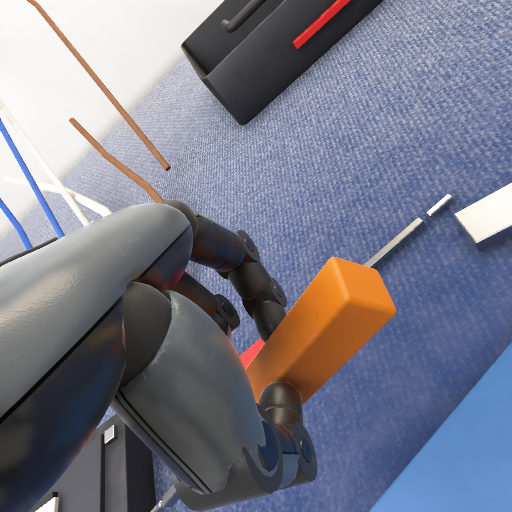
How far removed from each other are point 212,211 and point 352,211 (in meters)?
0.30

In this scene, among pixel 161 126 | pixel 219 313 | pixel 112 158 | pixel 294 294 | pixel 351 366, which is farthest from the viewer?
pixel 161 126

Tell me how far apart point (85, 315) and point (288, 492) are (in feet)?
1.24

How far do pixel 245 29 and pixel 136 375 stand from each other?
112.0 centimetres

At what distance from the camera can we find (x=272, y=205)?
0.63 meters

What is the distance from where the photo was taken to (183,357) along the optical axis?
8.5 cm

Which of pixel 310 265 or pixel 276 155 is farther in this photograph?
pixel 276 155

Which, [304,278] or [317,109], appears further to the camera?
[317,109]

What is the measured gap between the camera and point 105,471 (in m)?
0.47

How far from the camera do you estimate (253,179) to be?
701 mm

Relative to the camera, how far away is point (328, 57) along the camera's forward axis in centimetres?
76.8

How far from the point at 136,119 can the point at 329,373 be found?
1.40m

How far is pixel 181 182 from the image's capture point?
876 mm

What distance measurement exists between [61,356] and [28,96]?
162.3cm

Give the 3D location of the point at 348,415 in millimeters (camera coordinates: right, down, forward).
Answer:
(90, 155, 377)

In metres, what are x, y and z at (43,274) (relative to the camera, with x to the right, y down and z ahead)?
(-0.040, 0.003, 0.072)

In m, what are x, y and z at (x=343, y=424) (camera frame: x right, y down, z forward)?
(0.085, 0.163, 0.375)

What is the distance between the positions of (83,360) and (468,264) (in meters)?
0.40

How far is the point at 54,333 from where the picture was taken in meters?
0.06

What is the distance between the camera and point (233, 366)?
9.4 centimetres

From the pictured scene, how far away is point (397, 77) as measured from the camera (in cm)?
60.4

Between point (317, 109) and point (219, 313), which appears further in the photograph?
point (317, 109)

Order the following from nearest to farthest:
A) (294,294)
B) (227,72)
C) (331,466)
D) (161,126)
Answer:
(331,466) < (294,294) < (227,72) < (161,126)
